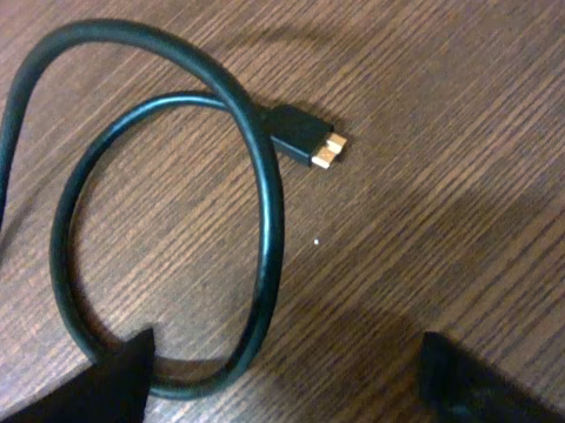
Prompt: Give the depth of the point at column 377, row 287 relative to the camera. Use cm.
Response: 10.7 centimeters

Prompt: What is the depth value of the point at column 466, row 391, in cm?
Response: 7.2 centimeters

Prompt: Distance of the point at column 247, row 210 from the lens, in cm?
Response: 12.6 centimeters

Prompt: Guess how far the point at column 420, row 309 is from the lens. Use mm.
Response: 102 millimeters

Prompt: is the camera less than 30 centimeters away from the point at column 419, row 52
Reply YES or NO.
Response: YES

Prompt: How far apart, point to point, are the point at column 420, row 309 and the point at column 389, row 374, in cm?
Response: 1.9 centimeters

